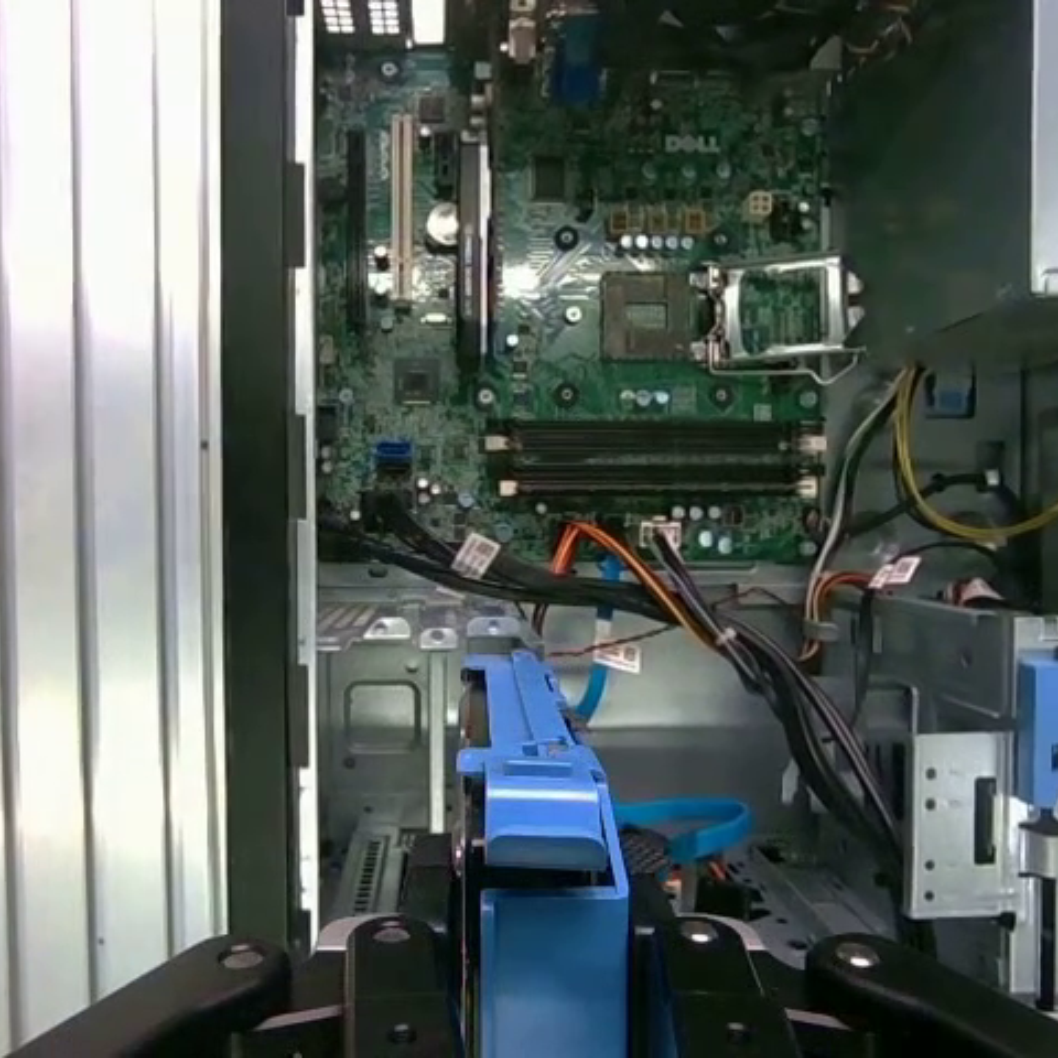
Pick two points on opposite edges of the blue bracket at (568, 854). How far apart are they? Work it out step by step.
Real size ~ 2.0 cm
Edges: (486, 861), (618, 850)
Size in the image = sqrt((618 - 486)**2 + (861 - 850)**2) = 132 px
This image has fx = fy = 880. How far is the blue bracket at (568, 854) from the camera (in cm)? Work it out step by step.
Depth = focal length * real size / size in the image = 880 * 2.0 / 132 = 13.3 cm
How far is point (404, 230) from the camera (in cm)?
40.5
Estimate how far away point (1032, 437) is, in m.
0.432
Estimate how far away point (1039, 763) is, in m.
0.273
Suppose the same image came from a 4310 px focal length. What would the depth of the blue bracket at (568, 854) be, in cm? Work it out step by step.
Depth = focal length * real size / size in the image = 4310 * 2.0 / 132 = 65.3 cm
